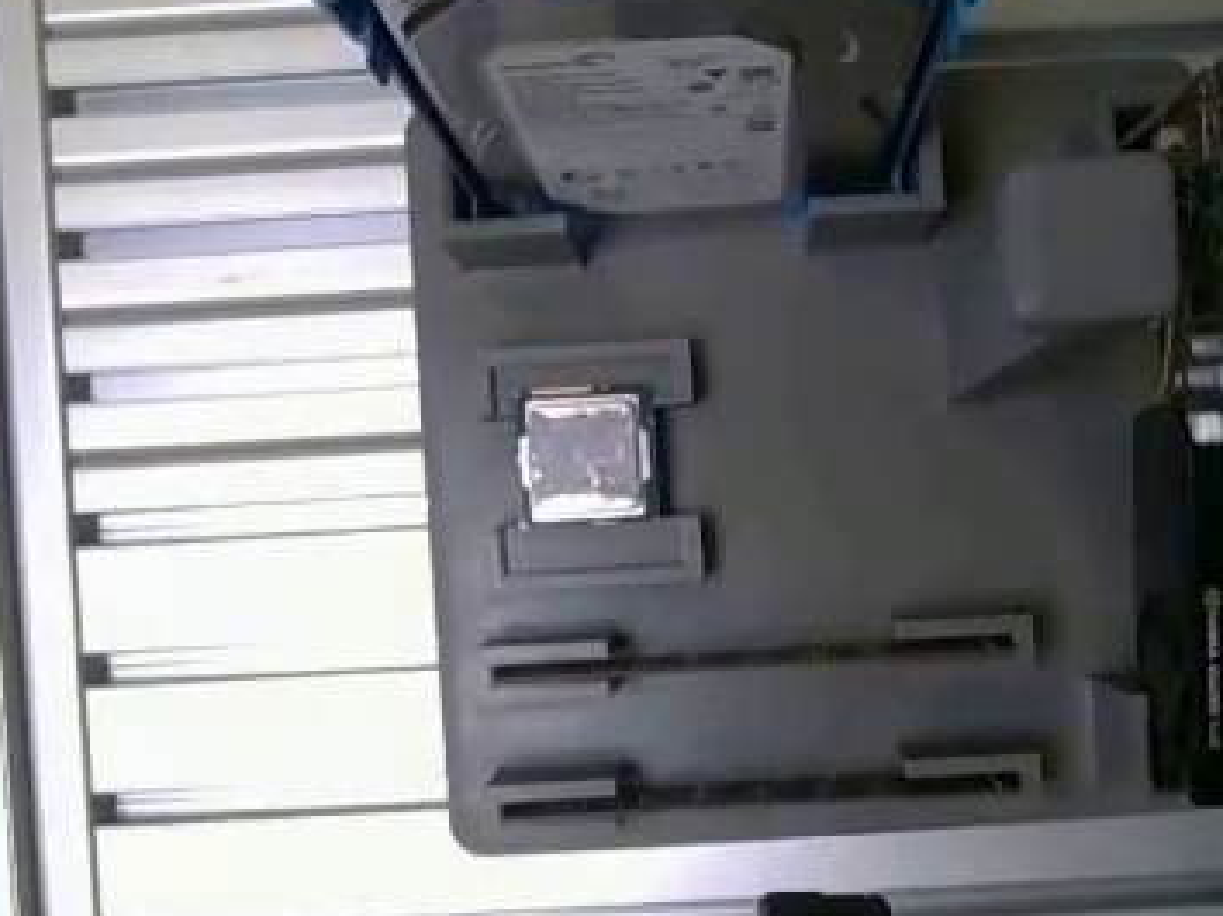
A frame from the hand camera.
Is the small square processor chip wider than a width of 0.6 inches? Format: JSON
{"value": true}

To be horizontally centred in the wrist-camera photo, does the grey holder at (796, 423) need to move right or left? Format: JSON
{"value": "left"}

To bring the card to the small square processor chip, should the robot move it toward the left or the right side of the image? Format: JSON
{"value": "left"}

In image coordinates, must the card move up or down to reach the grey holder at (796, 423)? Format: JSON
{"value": "up"}

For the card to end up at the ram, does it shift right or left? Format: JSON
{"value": "left"}

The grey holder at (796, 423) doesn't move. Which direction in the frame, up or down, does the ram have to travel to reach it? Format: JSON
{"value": "up"}

